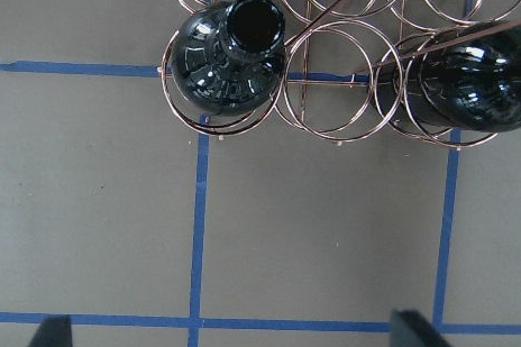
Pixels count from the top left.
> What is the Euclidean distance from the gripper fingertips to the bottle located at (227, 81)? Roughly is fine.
roughly 16 centimetres
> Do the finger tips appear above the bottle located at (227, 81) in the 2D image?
no
